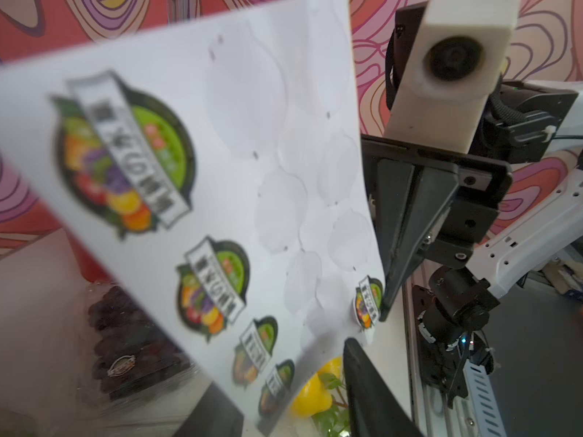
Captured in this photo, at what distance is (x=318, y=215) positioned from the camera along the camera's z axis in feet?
0.27

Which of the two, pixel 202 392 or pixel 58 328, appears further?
pixel 58 328

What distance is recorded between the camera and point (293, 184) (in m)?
0.07

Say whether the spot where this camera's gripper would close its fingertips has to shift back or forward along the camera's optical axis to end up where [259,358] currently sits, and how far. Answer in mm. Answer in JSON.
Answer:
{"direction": "back", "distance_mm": 23}

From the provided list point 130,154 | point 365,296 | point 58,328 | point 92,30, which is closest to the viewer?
point 130,154

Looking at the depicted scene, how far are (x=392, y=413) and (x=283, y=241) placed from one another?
0.05 metres

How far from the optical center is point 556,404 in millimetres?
395

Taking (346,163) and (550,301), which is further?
(550,301)

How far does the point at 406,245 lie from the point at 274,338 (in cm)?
8.2

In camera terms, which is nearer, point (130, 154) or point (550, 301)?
point (130, 154)

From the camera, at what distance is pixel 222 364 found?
64 mm

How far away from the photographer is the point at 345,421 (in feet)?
1.03

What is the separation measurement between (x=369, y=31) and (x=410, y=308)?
56.4 cm

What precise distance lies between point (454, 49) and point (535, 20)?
581 millimetres

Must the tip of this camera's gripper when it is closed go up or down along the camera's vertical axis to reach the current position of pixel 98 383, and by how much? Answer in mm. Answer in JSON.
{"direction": "down", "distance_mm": 122}

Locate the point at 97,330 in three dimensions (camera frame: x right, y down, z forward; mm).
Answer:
(-240, 129, 311)

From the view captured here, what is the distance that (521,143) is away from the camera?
0.20 meters

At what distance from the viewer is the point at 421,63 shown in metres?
0.11

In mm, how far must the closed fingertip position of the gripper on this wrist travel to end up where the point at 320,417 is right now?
298

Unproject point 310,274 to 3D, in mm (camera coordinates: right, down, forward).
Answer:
(7, 18, 86)

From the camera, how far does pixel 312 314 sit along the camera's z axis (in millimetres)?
89

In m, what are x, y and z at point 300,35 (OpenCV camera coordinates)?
(0.002, -0.042, 0.060)

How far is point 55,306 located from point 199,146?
507 millimetres

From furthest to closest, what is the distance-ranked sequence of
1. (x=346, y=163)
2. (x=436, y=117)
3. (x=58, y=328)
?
(x=58, y=328), (x=436, y=117), (x=346, y=163)

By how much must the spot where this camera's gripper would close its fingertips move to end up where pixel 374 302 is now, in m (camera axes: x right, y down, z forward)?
(0.035, -0.014, 0.014)

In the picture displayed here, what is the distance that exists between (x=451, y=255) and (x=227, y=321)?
16.5cm

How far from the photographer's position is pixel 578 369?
45.2 centimetres
